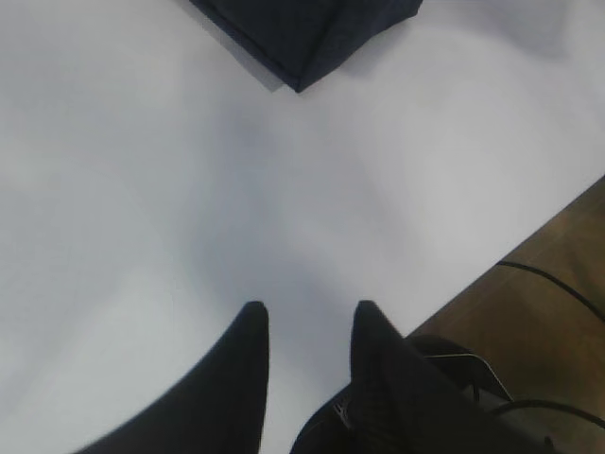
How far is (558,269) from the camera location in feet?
3.93

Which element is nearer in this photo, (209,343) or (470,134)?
(209,343)

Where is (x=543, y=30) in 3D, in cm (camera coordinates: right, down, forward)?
(16.8, -12.7, 32.8)

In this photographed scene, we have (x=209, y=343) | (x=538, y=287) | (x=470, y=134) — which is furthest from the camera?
(x=538, y=287)

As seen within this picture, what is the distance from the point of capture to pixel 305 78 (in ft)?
0.83

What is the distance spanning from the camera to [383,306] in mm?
250

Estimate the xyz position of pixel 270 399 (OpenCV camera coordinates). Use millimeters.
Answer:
(-15, 91, 227)

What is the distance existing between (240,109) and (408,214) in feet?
0.38

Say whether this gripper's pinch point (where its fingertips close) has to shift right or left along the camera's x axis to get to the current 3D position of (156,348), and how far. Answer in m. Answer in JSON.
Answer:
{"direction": "left", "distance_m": 0.073}

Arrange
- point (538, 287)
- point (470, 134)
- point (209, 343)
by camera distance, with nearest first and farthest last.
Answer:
point (209, 343) → point (470, 134) → point (538, 287)

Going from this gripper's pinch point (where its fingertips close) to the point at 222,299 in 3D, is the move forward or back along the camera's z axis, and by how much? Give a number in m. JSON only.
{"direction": "forward", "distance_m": 0.117}

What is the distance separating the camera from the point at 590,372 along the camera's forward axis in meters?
1.13

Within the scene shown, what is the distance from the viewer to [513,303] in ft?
3.71

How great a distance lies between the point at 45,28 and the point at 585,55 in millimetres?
349

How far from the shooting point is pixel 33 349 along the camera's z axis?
21.6 centimetres

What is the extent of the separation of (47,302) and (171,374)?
0.223ft

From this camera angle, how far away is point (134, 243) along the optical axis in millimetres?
237

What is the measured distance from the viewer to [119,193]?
244mm

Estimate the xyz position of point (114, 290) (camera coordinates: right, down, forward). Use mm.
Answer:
(-92, 39, 229)

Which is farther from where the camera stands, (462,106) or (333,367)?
(462,106)

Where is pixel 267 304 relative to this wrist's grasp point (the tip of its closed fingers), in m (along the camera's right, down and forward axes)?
(-0.021, 0.012, 0.119)

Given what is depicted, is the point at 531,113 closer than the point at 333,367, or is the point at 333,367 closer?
the point at 333,367

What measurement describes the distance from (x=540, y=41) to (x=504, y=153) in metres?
0.10

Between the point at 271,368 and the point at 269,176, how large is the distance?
0.334 ft

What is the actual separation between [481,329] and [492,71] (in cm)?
91.3

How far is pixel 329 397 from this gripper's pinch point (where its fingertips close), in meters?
0.12

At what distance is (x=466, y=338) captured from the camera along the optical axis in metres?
1.08
